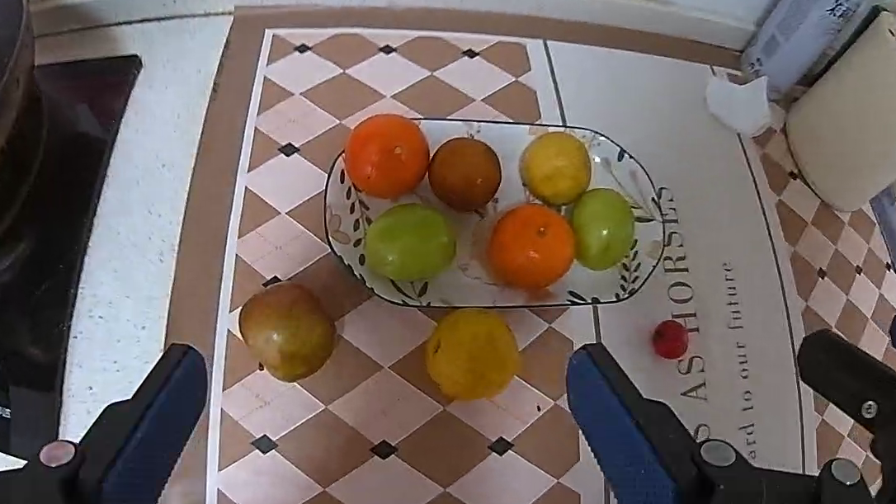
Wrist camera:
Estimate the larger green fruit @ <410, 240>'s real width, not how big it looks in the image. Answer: About 60 mm.
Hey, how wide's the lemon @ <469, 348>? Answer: Best guess: 59 mm.
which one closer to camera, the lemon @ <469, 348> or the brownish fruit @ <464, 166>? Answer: I'd say the lemon.
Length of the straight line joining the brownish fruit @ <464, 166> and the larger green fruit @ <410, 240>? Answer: Approximately 72 mm.
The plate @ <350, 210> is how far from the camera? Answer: 388 mm, roughly.
